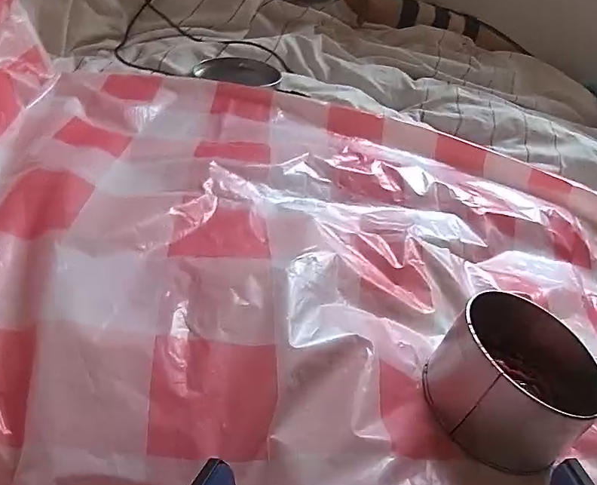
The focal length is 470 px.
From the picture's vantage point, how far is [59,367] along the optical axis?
172 mm

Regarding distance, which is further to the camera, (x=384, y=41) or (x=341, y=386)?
(x=384, y=41)

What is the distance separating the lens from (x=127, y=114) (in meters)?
0.38

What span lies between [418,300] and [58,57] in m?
0.50

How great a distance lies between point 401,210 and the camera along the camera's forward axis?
0.36 m

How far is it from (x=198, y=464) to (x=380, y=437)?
0.08 metres

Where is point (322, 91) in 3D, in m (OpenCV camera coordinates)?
(0.023, -0.182, 0.540)

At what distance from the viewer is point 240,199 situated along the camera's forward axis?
299 mm

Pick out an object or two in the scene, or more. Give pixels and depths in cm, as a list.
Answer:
- red-and-white checked plastic sheet (92,334): 18.7 cm
- round metal tin (514,391): 18.8 cm

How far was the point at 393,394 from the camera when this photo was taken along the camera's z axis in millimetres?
219

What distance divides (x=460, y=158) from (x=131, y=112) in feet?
1.06

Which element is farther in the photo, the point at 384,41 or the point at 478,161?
the point at 384,41

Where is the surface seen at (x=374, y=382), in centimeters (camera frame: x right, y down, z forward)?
(3.7, 6.8, 21.8)

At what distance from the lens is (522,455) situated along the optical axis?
0.648 feet

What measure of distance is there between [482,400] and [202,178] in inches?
8.68

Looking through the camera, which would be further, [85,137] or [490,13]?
[490,13]

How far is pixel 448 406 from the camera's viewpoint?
0.22m

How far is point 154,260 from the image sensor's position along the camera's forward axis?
23.4 cm
